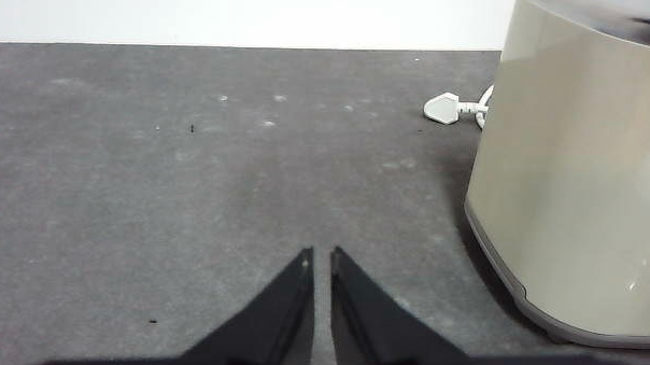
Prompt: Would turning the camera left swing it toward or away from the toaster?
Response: away from

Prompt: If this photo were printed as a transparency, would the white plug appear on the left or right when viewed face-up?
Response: right

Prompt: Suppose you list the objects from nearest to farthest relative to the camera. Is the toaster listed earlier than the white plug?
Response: yes

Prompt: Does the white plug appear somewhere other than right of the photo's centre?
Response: no

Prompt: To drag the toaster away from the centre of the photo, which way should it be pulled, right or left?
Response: right

